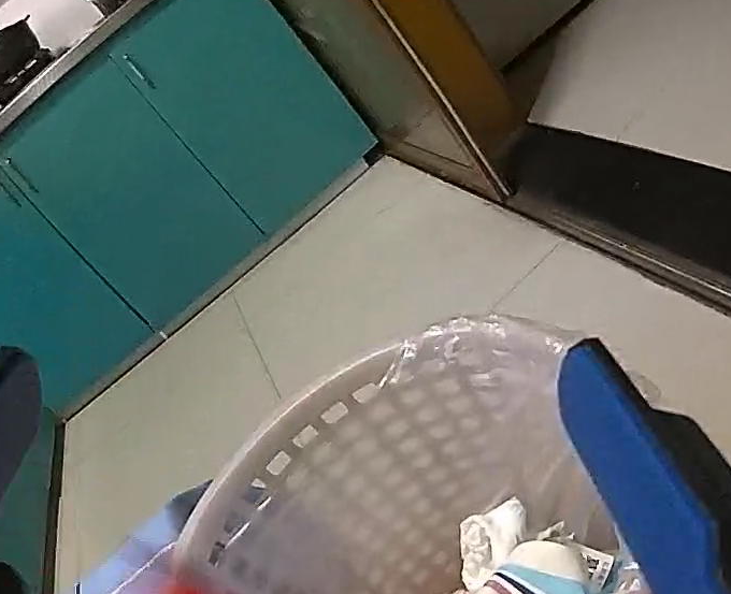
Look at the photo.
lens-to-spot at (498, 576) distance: 34 centimetres
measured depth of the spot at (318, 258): 168 centimetres
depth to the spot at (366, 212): 171 centimetres
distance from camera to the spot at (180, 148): 167 centimetres
